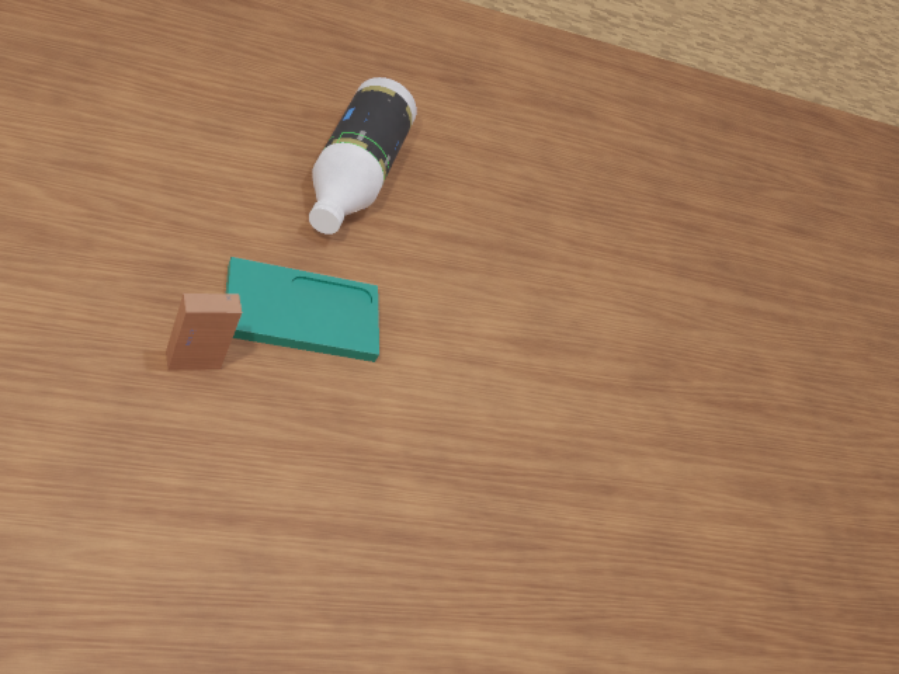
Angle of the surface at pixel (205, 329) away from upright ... 0°
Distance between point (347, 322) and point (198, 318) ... 6.6 in
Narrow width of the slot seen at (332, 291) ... 0.9 in
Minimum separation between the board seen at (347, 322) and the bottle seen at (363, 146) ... 1.7 in
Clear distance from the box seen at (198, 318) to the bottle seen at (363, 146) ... 6.3 in
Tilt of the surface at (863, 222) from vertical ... 90°
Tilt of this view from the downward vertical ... 42°
